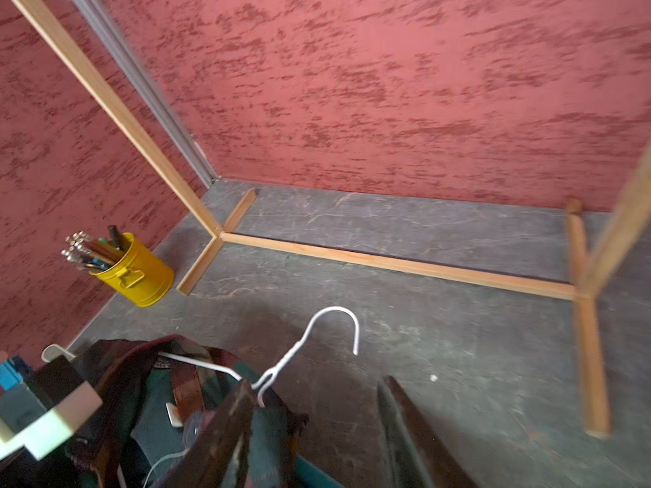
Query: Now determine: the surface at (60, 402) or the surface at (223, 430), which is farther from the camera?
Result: The surface at (60, 402).
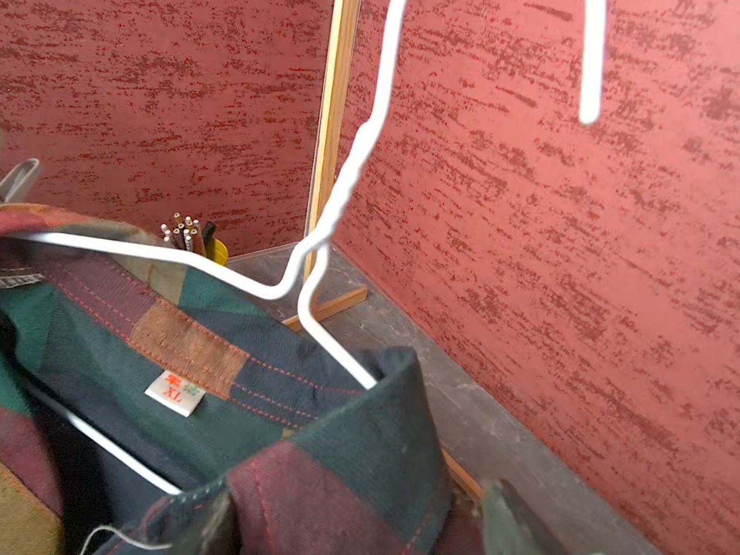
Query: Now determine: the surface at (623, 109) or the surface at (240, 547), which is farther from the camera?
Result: The surface at (623, 109).
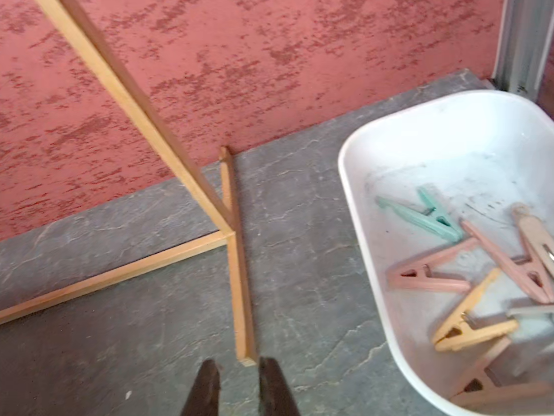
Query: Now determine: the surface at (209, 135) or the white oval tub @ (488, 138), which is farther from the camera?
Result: The surface at (209, 135).
